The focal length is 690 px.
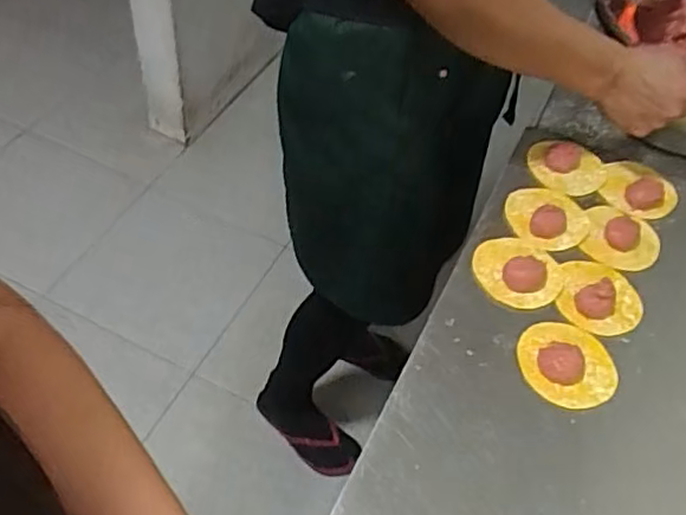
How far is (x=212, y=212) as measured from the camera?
177.3cm

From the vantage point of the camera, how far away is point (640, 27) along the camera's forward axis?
73.0cm

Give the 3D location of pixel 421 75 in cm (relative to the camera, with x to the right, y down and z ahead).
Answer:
(8.2, -18.9, 71.8)

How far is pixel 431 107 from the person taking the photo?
75.6 centimetres

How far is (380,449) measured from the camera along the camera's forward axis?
52.9 cm

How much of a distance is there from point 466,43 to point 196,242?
47.91 inches

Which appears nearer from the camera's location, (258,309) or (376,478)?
(376,478)

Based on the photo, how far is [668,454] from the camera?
0.55 m

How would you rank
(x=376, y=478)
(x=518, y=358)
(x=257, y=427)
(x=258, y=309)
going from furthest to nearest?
(x=258, y=309) → (x=257, y=427) → (x=518, y=358) → (x=376, y=478)

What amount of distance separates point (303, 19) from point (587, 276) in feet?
1.28

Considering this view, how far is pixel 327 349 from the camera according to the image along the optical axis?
142.5 cm

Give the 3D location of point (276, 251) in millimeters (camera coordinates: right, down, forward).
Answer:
(-162, -14, 1681)

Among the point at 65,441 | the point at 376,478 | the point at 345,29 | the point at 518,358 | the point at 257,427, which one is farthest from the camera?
the point at 257,427

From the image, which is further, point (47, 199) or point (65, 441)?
point (47, 199)

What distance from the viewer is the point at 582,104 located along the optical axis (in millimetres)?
811

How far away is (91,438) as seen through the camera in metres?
0.35

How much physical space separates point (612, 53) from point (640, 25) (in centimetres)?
13.6

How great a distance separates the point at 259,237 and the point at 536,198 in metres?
1.10

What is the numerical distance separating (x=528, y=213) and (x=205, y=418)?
88.6 centimetres

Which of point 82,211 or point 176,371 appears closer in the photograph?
point 176,371

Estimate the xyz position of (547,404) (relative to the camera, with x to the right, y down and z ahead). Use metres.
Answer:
(0.170, 0.122, 0.574)

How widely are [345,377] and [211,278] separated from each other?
0.46 metres

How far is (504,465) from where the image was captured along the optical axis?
1.762ft
